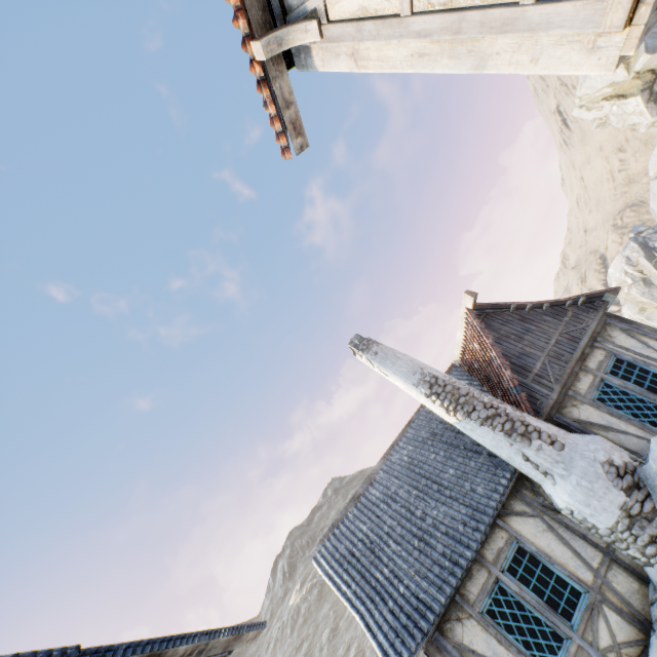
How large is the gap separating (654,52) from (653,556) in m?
33.3

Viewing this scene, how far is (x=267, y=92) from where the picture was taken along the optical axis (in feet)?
11.8

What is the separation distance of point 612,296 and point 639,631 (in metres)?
7.24

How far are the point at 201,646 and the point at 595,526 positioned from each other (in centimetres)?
734

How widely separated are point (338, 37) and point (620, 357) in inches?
372

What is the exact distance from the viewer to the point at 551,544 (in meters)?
6.70

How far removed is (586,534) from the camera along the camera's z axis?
264 inches

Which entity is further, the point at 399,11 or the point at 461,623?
the point at 461,623

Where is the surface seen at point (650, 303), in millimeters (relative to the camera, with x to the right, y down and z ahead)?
(28380, -2218, 28969)

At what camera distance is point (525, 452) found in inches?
269

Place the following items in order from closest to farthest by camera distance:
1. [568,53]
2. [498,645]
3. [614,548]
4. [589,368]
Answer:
[568,53] < [498,645] < [614,548] < [589,368]

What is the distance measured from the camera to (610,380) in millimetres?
7859

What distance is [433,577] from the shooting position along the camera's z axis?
258 inches

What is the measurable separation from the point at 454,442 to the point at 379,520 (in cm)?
288

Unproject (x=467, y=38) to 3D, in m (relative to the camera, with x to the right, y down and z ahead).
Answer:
(1.05, -2.18, 2.47)

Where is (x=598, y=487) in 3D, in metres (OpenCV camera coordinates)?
(4.90, 2.87, 5.95)

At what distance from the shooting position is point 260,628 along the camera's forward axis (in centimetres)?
765

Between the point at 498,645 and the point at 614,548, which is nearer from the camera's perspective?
the point at 498,645

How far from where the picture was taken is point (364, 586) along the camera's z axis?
745cm

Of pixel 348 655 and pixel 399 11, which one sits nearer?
pixel 399 11

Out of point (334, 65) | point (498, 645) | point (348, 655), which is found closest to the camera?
point (334, 65)

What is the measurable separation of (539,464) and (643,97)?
34272 mm

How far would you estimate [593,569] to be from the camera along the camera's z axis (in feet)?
20.8
